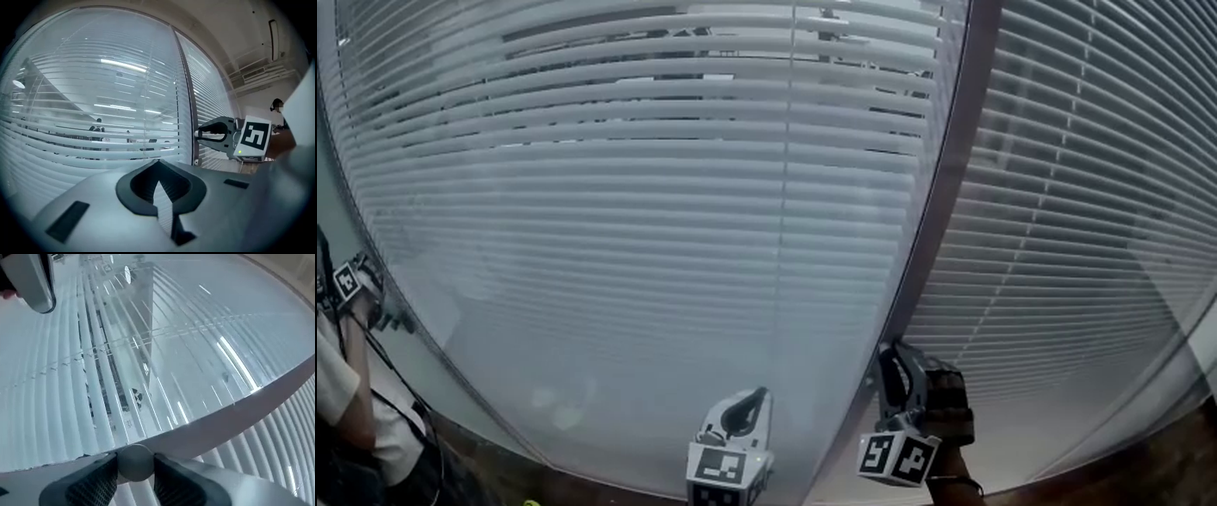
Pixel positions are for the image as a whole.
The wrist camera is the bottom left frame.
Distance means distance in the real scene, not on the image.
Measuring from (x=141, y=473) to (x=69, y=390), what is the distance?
5.46 inches

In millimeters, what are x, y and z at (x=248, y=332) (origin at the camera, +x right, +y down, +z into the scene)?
(181, -93, 234)

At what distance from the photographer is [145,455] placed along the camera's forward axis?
0.341 feet

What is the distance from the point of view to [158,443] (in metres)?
0.12

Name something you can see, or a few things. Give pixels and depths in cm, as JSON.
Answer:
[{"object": "small grey knob", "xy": [134, 462], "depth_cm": 10.1}]

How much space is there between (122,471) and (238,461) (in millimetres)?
125

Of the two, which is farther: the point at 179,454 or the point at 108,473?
the point at 179,454

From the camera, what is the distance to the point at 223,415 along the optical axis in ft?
0.44

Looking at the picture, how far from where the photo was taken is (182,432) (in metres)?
0.12

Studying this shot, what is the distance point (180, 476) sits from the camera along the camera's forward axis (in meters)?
0.07

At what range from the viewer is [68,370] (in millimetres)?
164

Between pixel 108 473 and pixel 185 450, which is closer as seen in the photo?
pixel 108 473

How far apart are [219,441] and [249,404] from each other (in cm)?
6.2

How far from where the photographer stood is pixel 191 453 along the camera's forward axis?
0.11m

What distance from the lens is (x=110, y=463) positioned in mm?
88

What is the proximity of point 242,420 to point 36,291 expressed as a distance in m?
0.26

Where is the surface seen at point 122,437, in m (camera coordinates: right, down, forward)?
(-0.037, 0.064, 0.132)
